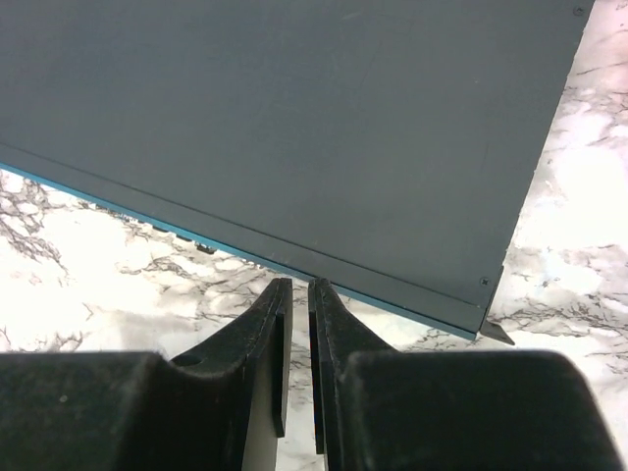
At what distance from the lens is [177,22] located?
273mm

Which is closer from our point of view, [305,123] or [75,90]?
[305,123]

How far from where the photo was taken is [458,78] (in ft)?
0.732

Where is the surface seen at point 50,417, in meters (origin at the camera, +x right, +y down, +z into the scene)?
(-0.021, 0.014, 0.031)

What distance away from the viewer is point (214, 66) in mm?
265

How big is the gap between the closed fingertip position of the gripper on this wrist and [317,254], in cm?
9.8

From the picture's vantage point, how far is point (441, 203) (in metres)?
0.226

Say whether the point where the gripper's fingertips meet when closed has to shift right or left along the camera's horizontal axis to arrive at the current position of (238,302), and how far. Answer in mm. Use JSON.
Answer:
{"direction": "left", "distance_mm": 56}

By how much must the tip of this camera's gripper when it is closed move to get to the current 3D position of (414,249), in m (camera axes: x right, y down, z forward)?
(0.065, -0.012, 0.082)

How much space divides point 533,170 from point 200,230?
0.696 feet

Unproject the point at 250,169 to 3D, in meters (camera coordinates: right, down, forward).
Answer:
(-0.044, -0.046, 0.259)

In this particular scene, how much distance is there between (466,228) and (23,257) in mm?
401

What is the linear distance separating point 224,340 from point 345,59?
0.685 feet

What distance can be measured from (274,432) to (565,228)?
234 mm

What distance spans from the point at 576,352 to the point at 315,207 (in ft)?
0.632

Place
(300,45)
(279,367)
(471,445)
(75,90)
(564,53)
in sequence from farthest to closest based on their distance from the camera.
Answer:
(75,90)
(300,45)
(564,53)
(279,367)
(471,445)

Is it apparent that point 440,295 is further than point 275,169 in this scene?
No

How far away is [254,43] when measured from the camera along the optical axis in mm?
257

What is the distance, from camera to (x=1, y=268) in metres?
0.378

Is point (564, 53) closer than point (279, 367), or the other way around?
point (279, 367)

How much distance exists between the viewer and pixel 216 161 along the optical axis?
0.265 m

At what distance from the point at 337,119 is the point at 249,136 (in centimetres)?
6.0

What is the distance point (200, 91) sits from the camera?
0.880 ft

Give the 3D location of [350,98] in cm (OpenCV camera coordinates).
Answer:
(2.1, -8.7, 24.0)

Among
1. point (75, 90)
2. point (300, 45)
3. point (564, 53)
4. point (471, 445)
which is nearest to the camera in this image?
point (471, 445)

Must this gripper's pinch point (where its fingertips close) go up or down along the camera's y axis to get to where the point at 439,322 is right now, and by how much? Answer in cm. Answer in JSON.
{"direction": "down", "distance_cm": 3.0}

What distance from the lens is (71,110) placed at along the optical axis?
0.982 feet
